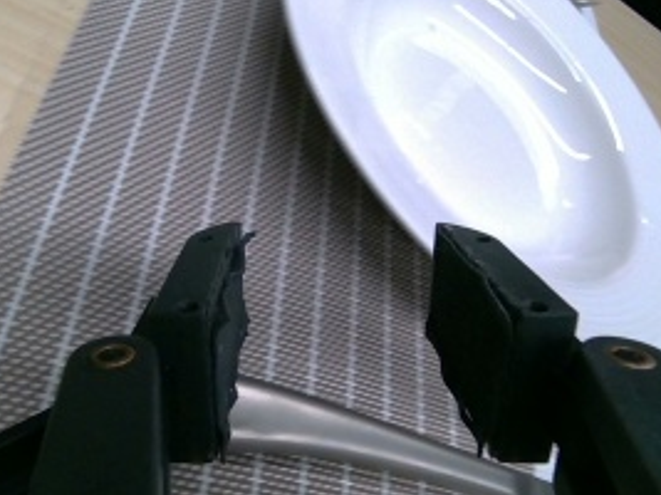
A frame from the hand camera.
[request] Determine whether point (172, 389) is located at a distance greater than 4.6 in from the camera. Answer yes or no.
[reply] no
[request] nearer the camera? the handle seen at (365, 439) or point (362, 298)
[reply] the handle seen at (365, 439)
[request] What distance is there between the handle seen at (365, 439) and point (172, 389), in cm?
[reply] roughly 8.0 cm
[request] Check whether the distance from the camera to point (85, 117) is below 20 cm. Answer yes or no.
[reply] yes
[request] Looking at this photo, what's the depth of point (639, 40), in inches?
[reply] roughly 17.5 in
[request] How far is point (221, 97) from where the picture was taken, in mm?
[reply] roughly 174 mm
